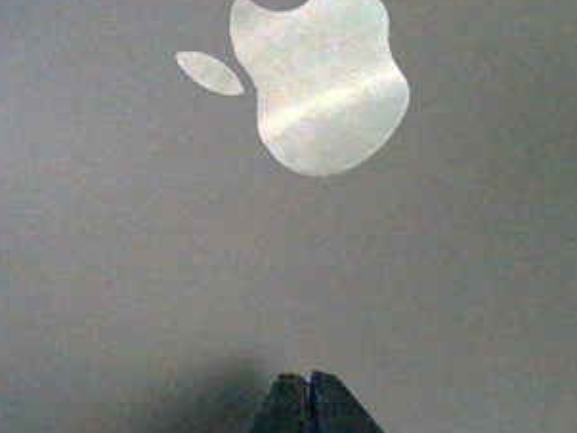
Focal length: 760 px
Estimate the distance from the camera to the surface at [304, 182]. ~11.7 centimetres
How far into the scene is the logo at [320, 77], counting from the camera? ~12.1 centimetres
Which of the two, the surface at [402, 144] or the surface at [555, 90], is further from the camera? The surface at [555, 90]
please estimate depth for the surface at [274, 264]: ~11.2 centimetres
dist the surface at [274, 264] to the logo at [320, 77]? ~3.1 centimetres
